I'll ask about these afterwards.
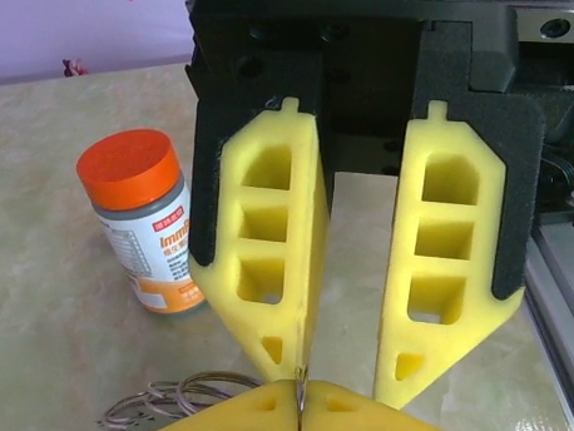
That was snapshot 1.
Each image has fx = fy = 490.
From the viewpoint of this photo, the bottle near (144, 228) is 26.5 centimeters away.
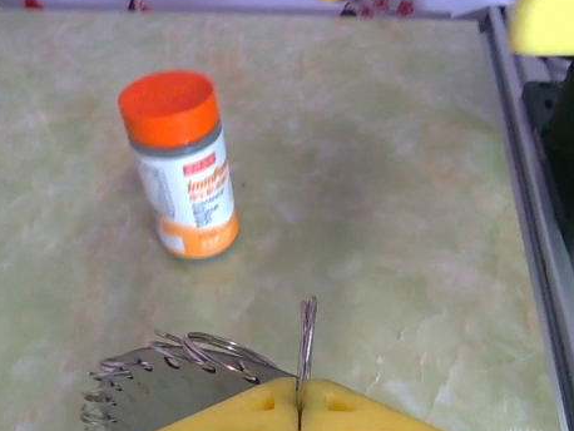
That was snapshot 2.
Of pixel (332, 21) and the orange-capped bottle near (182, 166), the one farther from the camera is pixel (332, 21).
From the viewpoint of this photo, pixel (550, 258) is 30.6 centimeters away.
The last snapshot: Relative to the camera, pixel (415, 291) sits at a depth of 29.2 centimeters.
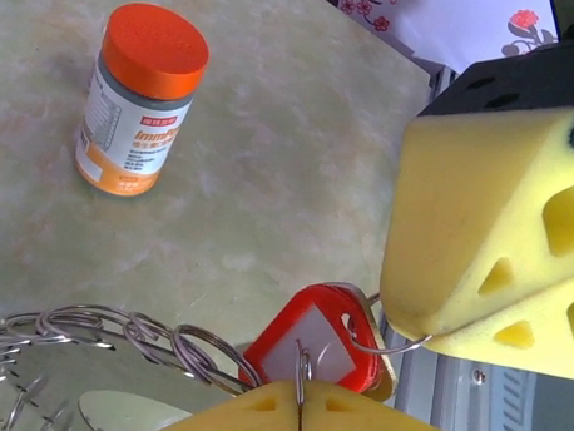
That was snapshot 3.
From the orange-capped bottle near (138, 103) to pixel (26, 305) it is 11.8 centimeters.
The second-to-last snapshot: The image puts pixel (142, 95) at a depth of 26.3 centimeters.
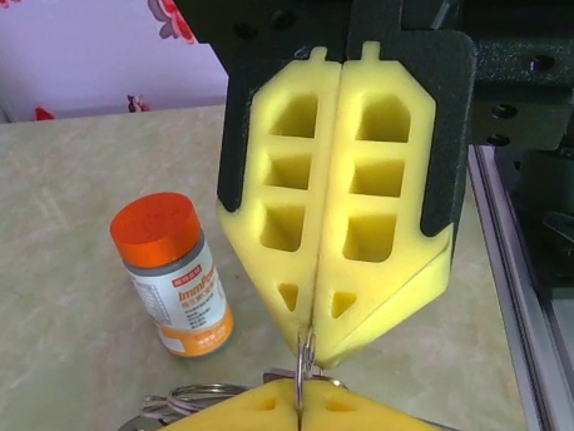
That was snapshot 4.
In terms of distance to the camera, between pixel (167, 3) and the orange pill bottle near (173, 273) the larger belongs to pixel (167, 3).
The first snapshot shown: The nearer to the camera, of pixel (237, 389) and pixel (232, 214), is pixel (232, 214).
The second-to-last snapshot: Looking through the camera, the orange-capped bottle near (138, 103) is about 25.1 centimeters away.
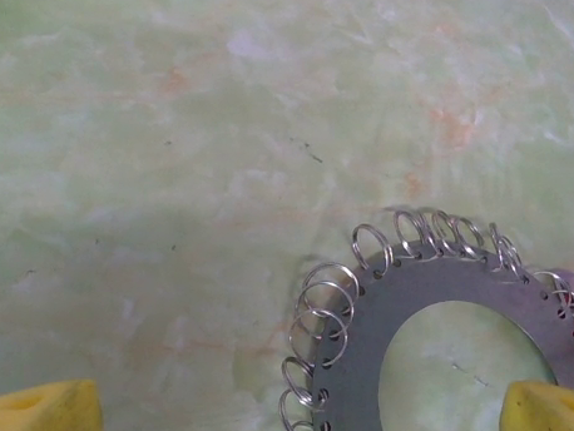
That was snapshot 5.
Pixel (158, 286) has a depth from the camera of 18.7 centimeters.
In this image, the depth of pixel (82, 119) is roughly 20.5 centimeters.
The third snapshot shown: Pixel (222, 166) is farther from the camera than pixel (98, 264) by 9.0 centimeters.
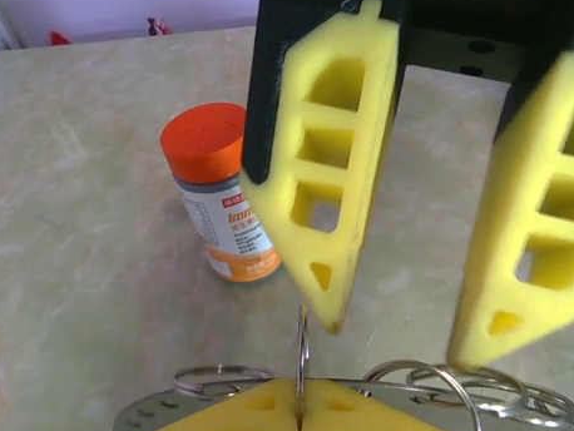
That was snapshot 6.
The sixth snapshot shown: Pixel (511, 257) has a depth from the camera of 8.8 centimeters.
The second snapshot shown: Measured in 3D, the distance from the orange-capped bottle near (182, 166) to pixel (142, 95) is 4.3 centimeters.
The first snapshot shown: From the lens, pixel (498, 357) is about 26.1 centimeters away.
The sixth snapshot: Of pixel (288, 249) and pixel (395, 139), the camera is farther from pixel (395, 139).
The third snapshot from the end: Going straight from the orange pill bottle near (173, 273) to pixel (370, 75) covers 22.1 centimeters.
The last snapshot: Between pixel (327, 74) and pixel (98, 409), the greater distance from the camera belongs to pixel (98, 409).
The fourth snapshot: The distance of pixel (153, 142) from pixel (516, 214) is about 44.1 centimeters.
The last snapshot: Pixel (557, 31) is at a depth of 9.2 centimeters.
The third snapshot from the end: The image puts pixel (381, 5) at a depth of 10.1 centimeters.
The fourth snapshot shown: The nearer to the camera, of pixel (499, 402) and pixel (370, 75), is pixel (370, 75).
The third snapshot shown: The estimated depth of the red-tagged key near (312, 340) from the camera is 9.2 centimeters.
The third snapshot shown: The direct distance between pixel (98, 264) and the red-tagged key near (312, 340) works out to 22.1 centimeters.
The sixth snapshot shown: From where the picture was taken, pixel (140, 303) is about 33.0 centimeters away.
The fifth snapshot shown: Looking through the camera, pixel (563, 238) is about 25.5 centimeters away.
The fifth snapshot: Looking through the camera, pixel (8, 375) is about 16.1 centimeters away.
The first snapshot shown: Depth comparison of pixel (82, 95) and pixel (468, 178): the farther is pixel (82, 95).
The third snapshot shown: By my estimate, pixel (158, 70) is 23.7 centimeters from the camera.
